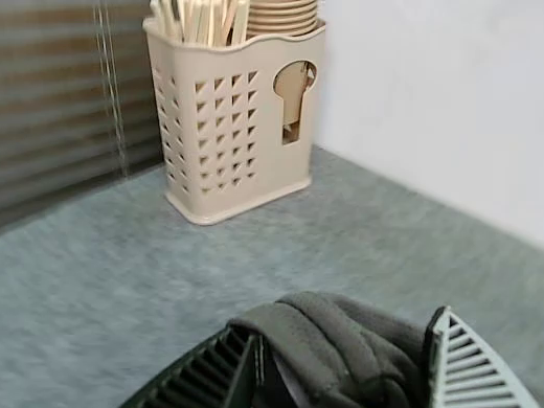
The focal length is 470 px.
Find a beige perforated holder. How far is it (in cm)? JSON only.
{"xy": [235, 127], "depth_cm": 39.5}
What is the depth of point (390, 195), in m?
0.506
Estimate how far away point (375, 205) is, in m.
0.486
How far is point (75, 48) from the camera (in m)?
0.430
